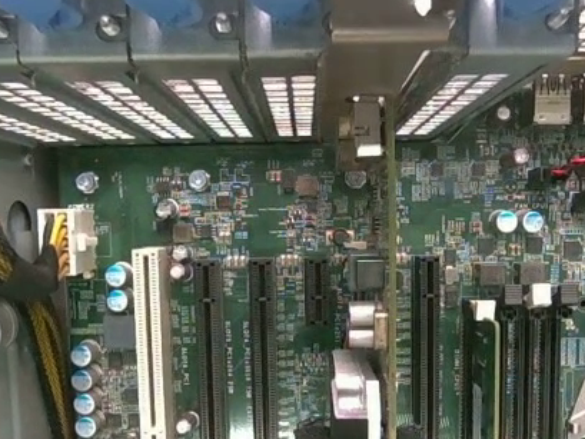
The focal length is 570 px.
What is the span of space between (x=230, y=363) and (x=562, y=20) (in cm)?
16.1

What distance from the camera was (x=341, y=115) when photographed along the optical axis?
0.156 meters

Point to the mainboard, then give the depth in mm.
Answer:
(150, 205), 215 mm

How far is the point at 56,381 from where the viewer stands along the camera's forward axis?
0.205m

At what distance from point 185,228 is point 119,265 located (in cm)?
2.7

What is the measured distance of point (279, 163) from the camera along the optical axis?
0.702 ft

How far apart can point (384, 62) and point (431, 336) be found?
128mm

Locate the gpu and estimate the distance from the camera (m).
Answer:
(358, 418), 0.127 m

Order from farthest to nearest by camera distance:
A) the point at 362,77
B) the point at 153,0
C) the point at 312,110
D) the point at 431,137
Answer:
the point at 431,137
the point at 312,110
the point at 362,77
the point at 153,0

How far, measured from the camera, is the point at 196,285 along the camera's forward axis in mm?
211

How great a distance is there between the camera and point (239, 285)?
8.40 inches

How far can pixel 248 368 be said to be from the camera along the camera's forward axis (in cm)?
21.3

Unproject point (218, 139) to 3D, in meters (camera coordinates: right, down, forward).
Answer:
(-0.026, -0.028, 0.204)

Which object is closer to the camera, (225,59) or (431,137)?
(225,59)

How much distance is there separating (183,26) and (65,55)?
0.074ft

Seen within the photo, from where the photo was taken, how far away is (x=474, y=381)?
204mm

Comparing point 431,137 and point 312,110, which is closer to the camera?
point 312,110

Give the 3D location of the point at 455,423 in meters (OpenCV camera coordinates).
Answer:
(0.063, 0.079, 0.210)

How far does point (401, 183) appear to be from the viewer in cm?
21.2
